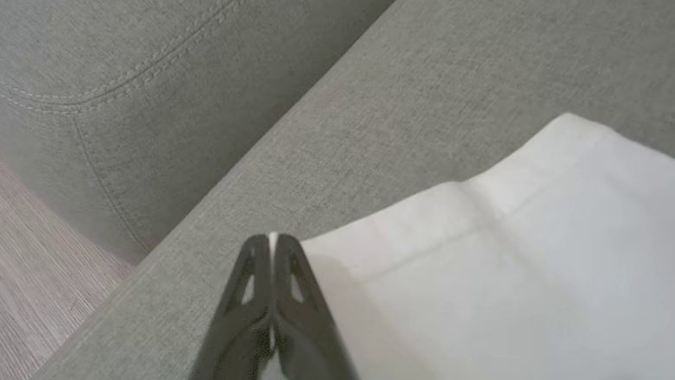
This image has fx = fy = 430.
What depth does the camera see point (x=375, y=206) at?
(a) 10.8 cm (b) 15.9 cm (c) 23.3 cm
(b) 15.9 cm
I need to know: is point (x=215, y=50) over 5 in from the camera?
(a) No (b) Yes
(b) Yes
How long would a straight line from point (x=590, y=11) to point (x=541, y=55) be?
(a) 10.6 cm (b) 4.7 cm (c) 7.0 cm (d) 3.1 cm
(d) 3.1 cm
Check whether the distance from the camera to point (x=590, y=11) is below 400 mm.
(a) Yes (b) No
(a) Yes
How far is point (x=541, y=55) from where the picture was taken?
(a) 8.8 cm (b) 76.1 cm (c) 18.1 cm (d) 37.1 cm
(c) 18.1 cm
